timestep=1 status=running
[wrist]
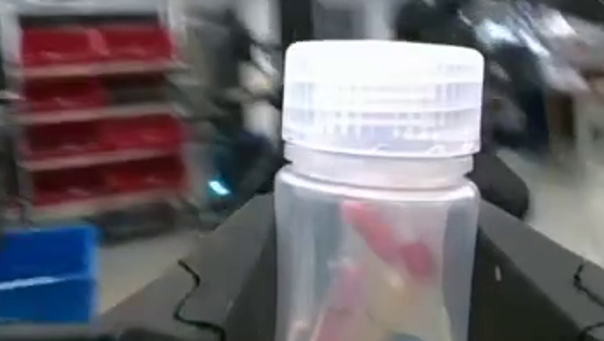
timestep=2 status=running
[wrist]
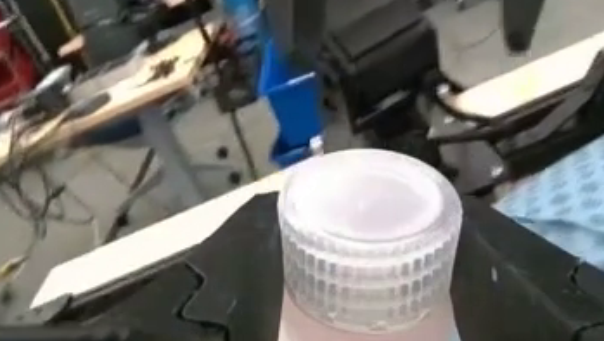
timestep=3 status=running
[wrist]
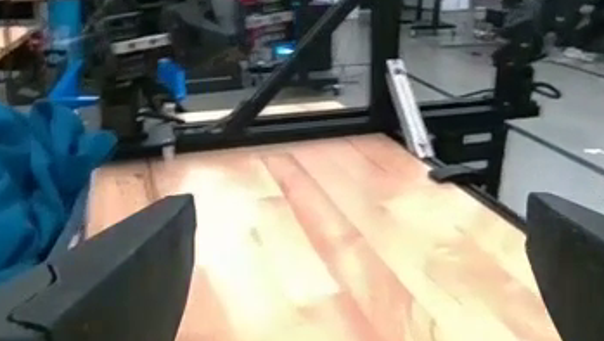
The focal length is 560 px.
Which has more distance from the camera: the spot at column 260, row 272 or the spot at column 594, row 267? the spot at column 260, row 272
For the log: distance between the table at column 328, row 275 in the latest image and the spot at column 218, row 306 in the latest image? approx. 9.3 centimeters
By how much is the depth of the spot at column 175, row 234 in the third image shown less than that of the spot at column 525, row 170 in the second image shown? 31.7 centimeters
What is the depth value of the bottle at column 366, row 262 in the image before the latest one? approx. 9.4 centimeters
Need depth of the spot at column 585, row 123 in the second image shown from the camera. approx. 40.2 centimeters
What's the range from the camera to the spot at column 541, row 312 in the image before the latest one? approx. 6.8 centimeters
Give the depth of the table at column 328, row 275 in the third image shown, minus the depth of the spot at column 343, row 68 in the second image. 10.3 centimeters
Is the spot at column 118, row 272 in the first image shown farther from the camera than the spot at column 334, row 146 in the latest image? yes
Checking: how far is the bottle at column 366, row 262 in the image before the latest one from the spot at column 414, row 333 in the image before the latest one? approx. 1.9 centimeters
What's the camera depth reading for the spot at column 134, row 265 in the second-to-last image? approx. 53.7 centimeters
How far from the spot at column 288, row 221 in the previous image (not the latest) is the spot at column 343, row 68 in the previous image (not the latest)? approx. 27.9 centimeters
